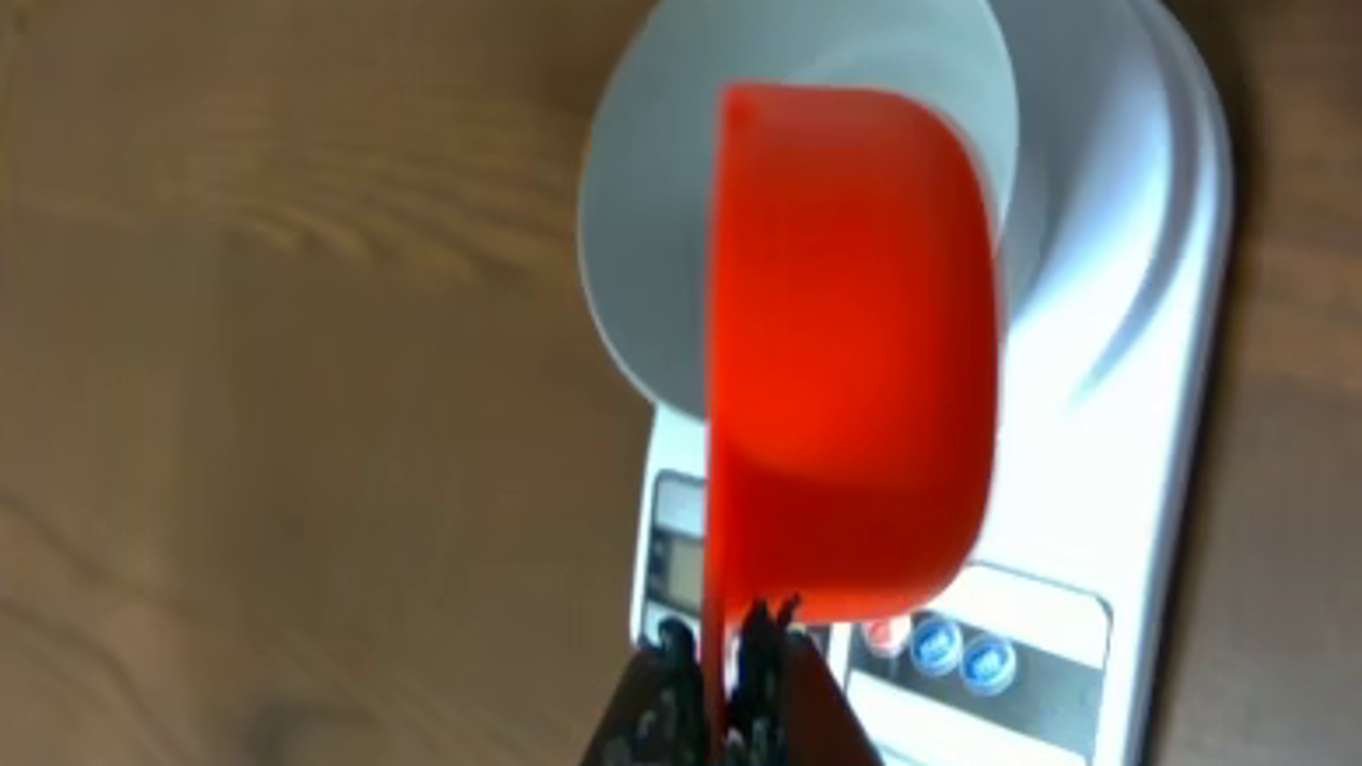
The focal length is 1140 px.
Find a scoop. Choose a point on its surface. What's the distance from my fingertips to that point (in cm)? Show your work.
Where the fingertips would meet: at (690, 740), depth ~ 9.5 cm
Scoop: at (856, 281), depth ~ 10.5 cm
Forward = object depth - fingertip depth = 10.5 - 9.5 = 1.0 cm
Right of the fingertips ~ 1.5 cm
Down from the fingertips ~ -3.9 cm
Straight-line distance = sqrt(forward**2 + right**2 + down**2) = sqrt(1.0**2 + 1.5**2 + (-3.9)**2) = 4.3 cm
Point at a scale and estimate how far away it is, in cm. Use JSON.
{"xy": [996, 680], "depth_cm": 27.3}
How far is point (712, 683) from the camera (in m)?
0.090
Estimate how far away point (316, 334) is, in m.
0.516
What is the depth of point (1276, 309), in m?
0.262
